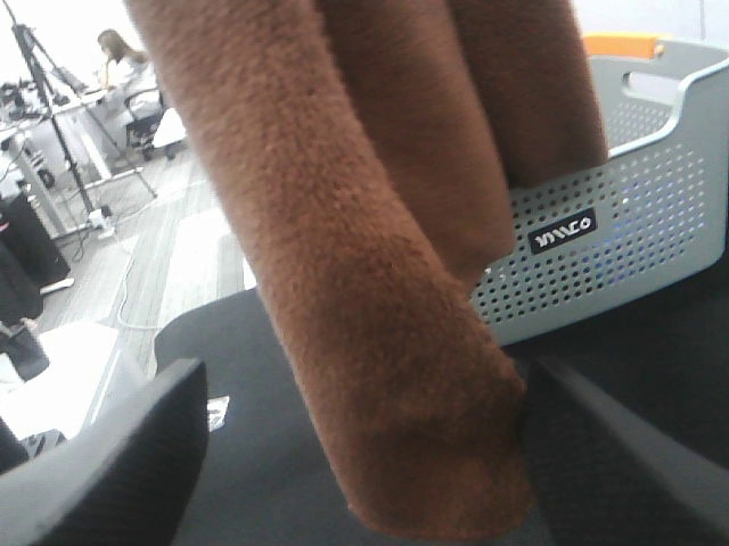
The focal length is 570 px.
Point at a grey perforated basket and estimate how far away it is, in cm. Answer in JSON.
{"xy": [619, 230], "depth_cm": 51.5}
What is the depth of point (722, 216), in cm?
54.5
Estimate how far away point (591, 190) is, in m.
0.49
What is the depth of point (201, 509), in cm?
48.7
